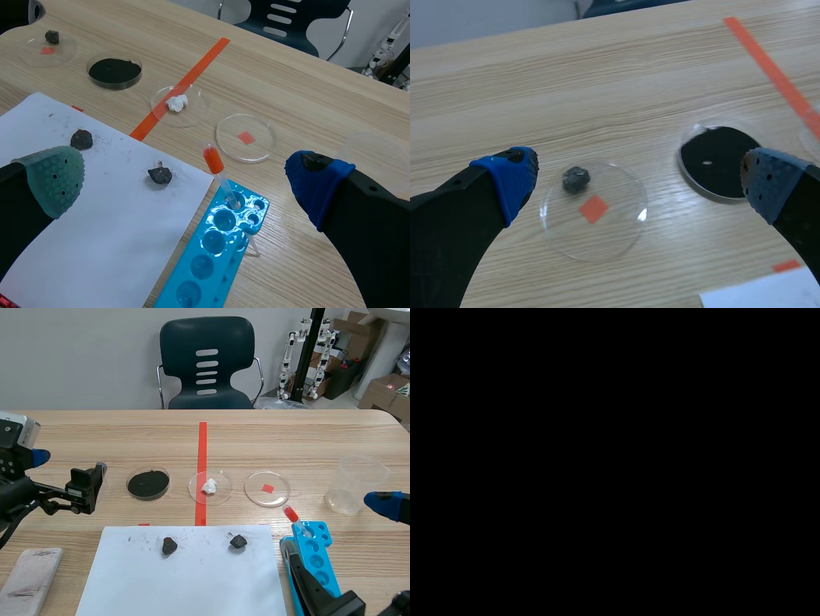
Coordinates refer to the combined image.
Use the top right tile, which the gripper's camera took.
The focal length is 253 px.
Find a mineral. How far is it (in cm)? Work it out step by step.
Position in the image: (576, 179)
Endpoints: (562, 180), (589, 180)
Size in the image = 589 − 562 = 27 px
Physical size ≈ 2.4 cm
Depth = focal length × physical size ÷ size in the image = 253 × 2.4 ÷ 27 = 22.5 cm
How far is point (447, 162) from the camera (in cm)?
25.5
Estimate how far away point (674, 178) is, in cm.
23.0
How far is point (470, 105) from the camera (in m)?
0.296
